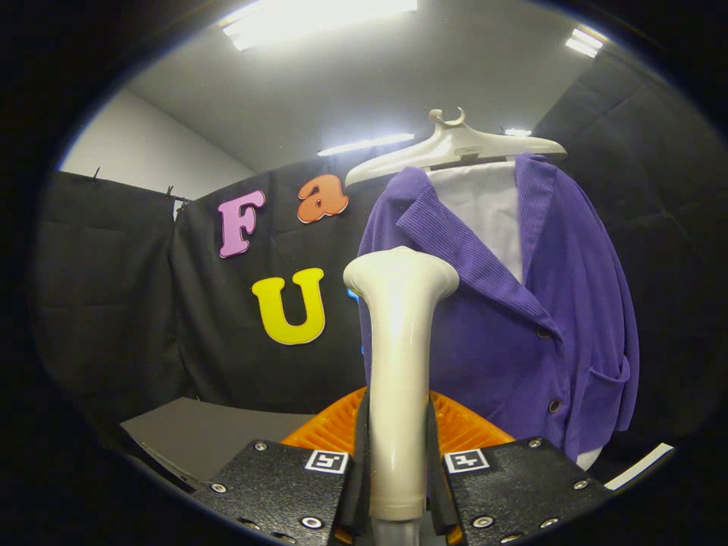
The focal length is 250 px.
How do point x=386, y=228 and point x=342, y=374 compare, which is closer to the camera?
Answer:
point x=386, y=228
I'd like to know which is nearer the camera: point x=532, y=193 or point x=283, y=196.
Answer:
point x=532, y=193
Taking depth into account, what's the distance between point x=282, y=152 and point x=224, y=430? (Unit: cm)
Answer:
294.8
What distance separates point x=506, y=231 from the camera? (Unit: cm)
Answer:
29.1
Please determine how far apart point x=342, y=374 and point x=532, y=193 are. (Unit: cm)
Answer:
90.1
